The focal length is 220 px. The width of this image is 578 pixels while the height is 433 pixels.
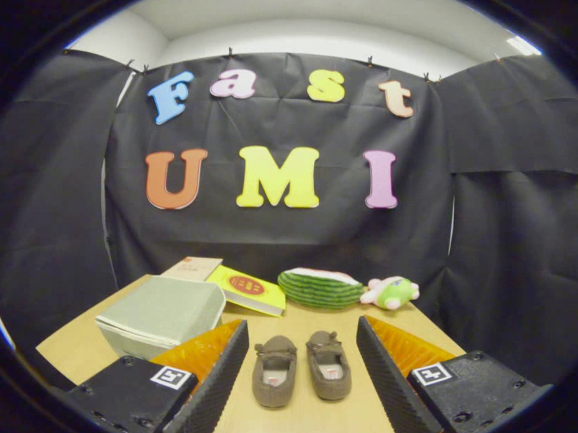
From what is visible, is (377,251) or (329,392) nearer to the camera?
(329,392)

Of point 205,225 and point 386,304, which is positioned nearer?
point 386,304

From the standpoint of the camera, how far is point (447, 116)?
0.901 m

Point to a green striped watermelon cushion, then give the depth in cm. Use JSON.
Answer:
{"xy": [319, 288], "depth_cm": 68.7}

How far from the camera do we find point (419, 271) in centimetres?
97.9

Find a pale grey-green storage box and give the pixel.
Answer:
[160,315]

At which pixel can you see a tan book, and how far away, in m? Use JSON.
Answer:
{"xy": [192, 267], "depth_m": 0.771}

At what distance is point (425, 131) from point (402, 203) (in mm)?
480

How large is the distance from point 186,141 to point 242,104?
34.5 cm

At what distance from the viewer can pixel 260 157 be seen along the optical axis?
3.251 ft

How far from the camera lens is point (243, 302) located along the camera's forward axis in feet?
2.118

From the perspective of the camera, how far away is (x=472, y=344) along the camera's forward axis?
0.642m

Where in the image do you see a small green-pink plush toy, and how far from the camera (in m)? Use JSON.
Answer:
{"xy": [392, 292], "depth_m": 0.638}

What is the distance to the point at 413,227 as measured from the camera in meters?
0.988

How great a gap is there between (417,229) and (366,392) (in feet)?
2.964

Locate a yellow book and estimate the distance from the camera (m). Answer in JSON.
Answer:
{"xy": [248, 290], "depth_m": 0.700}

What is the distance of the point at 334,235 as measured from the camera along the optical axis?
990mm

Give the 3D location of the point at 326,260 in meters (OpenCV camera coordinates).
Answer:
(0.173, 0.228, 1.004)

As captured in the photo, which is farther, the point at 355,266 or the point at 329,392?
the point at 355,266

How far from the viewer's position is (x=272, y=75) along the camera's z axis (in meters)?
0.978

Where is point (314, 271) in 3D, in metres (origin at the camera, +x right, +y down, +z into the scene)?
(0.086, 0.215, 0.739)

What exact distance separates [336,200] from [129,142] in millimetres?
1182
